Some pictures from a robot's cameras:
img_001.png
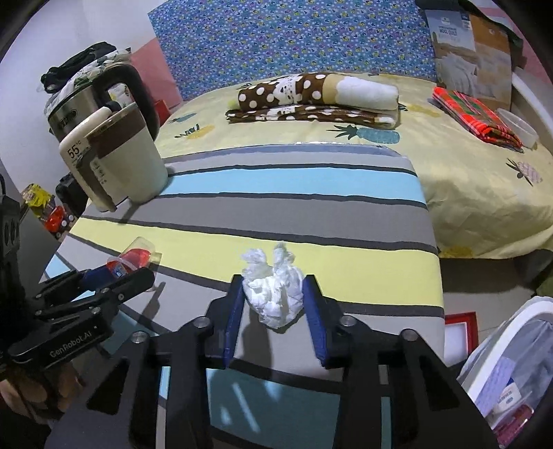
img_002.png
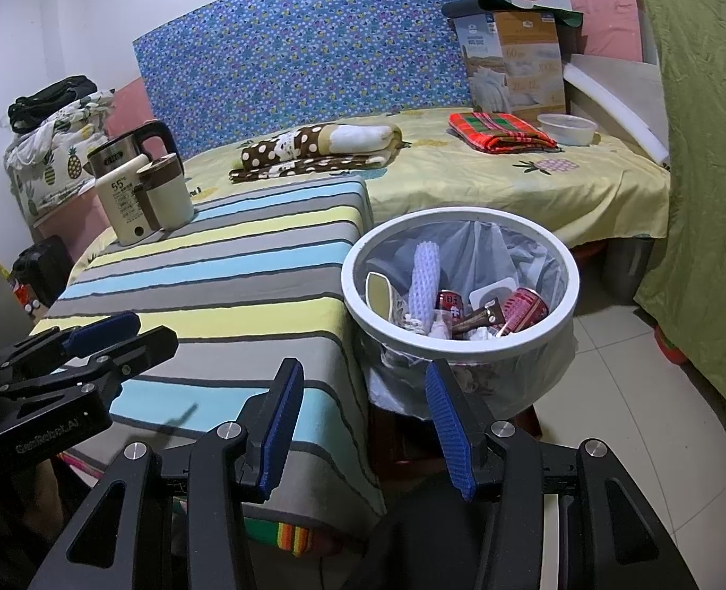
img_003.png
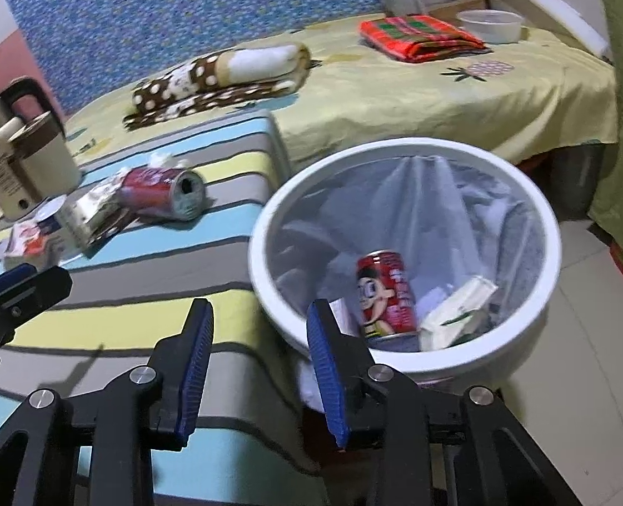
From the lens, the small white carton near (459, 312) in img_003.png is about thirty centimetres away.
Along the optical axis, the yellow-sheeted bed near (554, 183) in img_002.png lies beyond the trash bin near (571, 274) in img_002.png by thirty-six centimetres.
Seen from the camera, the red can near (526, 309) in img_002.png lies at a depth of thirty-one centimetres.
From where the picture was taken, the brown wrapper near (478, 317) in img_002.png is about thirty-three centimetres away.
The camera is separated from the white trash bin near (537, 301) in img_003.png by seventeen centimetres.
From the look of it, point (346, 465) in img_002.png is twenty-four centimetres from the camera.
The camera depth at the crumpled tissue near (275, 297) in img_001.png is eleven centimetres.
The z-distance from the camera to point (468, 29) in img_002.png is ninety-seven centimetres.
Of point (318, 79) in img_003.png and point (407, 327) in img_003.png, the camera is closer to point (407, 327) in img_003.png.
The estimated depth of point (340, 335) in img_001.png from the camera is seven centimetres.
